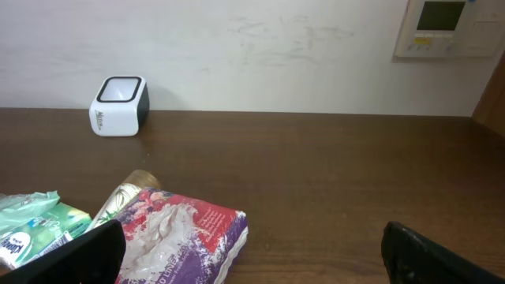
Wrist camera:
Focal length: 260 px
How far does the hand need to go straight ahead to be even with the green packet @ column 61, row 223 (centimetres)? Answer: 13.8 cm.
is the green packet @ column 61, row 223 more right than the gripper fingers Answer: No.
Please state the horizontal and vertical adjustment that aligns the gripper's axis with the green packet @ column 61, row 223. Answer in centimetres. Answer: Left: 20.4 cm, down: 12.3 cm.
